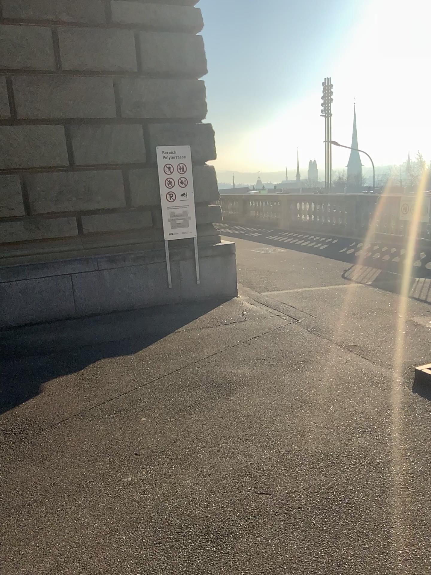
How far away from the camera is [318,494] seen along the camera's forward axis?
2357 mm

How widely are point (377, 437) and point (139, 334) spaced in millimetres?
2742

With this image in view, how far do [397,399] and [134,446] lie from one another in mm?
1694

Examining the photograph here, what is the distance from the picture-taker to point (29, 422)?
10.4ft

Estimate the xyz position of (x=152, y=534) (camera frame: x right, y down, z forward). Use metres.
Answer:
(-0.28, 1.13, 2.12)

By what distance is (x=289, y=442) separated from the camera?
2.83 metres

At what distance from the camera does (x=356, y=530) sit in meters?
2.11

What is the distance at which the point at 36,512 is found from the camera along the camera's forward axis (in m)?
2.31

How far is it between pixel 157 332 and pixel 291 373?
1.68 meters

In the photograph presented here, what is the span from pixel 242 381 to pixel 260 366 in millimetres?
345

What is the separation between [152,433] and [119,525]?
0.83 metres

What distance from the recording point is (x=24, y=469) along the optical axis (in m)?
2.66

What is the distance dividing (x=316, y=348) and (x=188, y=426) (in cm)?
173

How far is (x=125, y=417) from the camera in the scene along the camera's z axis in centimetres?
320

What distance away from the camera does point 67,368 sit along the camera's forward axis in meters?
4.16

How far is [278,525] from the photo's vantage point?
2.15 m

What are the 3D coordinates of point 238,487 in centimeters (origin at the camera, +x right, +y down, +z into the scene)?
(12, 106, 244)

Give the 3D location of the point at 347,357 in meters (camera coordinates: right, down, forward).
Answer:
(1.15, 0.65, 4.11)
